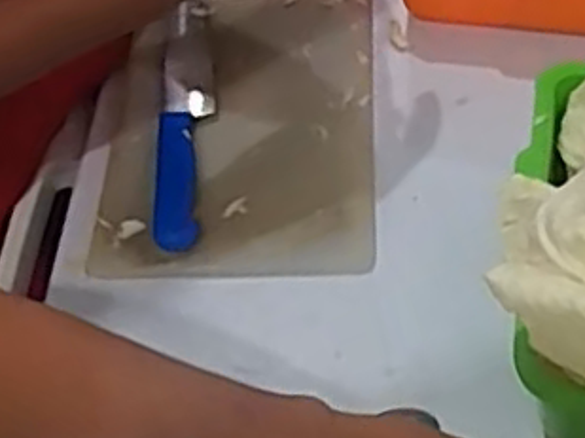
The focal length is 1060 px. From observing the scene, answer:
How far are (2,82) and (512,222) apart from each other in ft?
1.005

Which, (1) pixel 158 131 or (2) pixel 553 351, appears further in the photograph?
(1) pixel 158 131

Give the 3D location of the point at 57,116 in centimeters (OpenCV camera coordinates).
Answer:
(-17.4, -7.6, 79.1)

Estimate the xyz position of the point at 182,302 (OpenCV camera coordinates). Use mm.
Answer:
(-73, 55, 707)

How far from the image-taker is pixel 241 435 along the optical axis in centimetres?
44.7

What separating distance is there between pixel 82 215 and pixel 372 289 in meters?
0.216

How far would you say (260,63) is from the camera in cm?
82.1

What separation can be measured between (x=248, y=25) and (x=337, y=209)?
7.90 inches

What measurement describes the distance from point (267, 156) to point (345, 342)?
160 millimetres

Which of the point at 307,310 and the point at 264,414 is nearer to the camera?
the point at 264,414

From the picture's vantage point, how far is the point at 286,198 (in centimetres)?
73.8

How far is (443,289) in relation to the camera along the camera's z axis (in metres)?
0.668

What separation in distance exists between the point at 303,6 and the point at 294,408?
45.9 cm

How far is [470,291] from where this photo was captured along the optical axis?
2.188ft

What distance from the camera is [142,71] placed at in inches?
33.34

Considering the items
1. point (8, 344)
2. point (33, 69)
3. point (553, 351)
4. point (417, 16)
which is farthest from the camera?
point (417, 16)

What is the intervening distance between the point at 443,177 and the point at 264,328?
16.4cm

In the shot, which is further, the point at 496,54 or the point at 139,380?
the point at 496,54

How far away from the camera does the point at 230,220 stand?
732mm

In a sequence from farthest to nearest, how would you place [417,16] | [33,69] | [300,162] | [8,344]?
[417,16] > [300,162] > [33,69] > [8,344]

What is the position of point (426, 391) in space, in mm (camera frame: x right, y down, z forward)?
(81, 104, 641)

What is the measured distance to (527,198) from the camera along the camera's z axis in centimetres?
57.0

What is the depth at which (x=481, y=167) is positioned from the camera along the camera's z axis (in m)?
0.725
